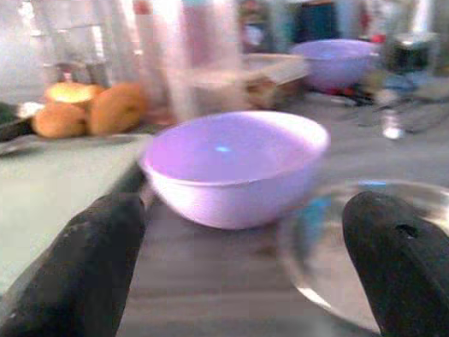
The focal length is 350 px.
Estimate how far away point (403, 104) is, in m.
0.466
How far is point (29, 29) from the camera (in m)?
0.663
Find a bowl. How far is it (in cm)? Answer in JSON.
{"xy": [193, 166], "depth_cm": 30.7}
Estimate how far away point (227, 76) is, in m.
0.377
